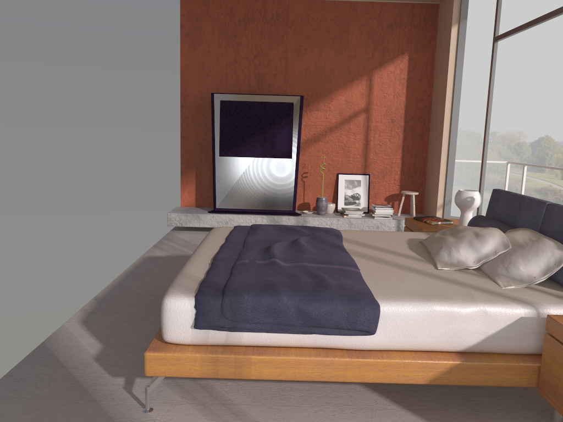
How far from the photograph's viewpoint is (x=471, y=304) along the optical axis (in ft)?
7.79

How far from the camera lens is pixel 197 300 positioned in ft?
7.70

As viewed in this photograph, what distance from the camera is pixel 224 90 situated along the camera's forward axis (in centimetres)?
674

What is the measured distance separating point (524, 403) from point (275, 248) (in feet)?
5.30

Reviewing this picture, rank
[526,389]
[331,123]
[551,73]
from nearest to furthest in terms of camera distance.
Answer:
[526,389], [331,123], [551,73]

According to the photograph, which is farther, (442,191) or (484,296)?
(442,191)

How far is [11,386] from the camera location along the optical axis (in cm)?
256

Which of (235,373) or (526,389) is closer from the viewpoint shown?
(235,373)

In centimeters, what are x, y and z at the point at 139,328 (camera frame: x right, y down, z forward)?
(-97, 81, 335)

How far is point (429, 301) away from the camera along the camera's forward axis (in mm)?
2379

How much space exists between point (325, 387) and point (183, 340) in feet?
2.73

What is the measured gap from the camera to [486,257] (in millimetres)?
2939

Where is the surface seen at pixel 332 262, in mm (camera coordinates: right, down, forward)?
(312, 312, 2963)

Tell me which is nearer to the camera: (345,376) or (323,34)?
(345,376)

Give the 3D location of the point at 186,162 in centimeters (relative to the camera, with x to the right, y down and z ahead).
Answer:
(-134, -68, 690)

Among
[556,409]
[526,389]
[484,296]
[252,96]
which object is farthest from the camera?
[252,96]

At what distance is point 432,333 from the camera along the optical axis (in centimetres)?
237

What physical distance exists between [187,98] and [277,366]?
5156mm

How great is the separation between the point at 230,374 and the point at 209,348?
164 millimetres

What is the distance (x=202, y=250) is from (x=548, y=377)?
6.88 ft

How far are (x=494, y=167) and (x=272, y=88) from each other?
1811 centimetres

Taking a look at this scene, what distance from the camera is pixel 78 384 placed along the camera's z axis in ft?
8.54

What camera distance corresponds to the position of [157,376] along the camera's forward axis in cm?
235
